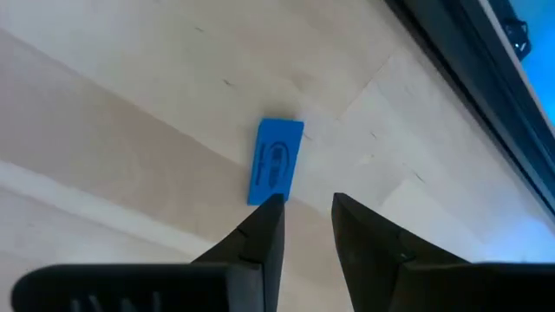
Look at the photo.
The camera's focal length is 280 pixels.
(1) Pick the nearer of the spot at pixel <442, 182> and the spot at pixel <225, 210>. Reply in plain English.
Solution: The spot at pixel <225, 210> is in front.
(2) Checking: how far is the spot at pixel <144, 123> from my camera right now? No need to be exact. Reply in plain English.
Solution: About 12 cm.
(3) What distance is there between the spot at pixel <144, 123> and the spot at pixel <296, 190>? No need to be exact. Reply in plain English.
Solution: Best guess: 8 cm.
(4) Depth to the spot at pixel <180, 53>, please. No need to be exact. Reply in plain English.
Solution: Close to 11 cm.
